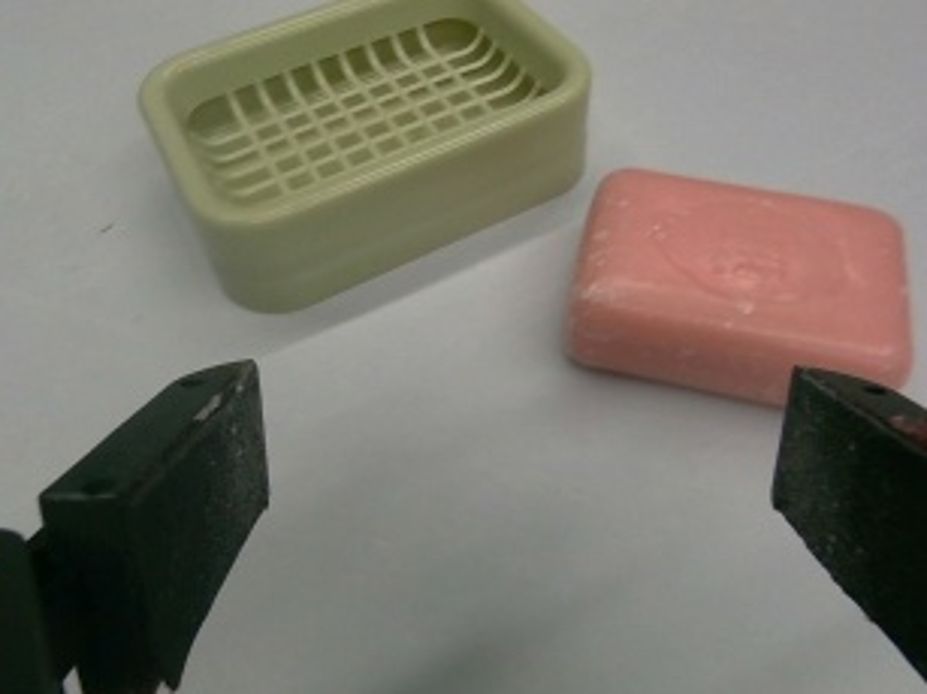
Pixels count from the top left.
the soap width (inches): 2.1
the soap overall length (inches): 3.0
farther object (the dish | the soap): dish
